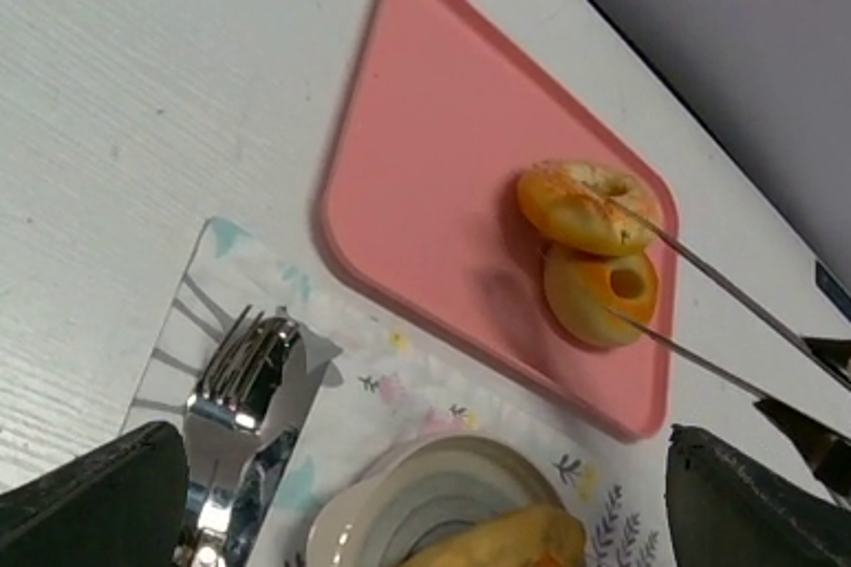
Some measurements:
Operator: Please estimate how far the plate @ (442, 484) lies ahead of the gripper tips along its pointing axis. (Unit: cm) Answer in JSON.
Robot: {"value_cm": 15.2}
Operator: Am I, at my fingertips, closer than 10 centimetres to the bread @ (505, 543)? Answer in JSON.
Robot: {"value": false}
